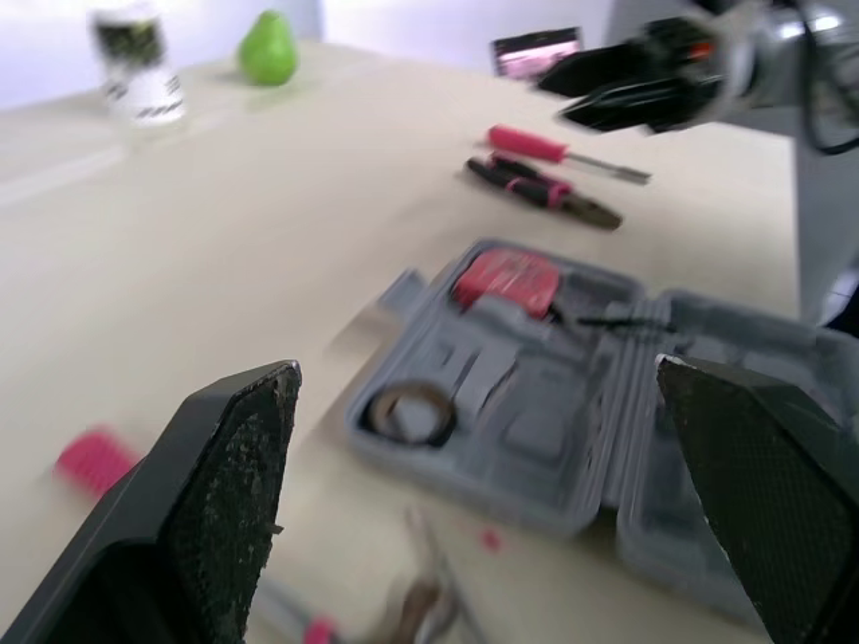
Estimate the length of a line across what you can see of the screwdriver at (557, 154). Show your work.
Physical span: about 17.5 cm
Endpoints: (487, 133), (647, 181)
Span in pixels = sqrt((647 - 487)^2 + (181 - 133)^2) = 167 px
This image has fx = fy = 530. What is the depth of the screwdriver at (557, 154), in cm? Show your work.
Distance from the camera = focal length * physical span / span in pixels = 530 * 17.5 / 167 = 55.5 cm
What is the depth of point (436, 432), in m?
0.251
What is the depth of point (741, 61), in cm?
31.6
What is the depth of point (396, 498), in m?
0.237
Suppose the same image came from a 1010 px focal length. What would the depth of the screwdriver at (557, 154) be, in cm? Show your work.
Distance from the camera = focal length * physical span / span in pixels = 1010 * 17.5 / 167 = 105.8 cm
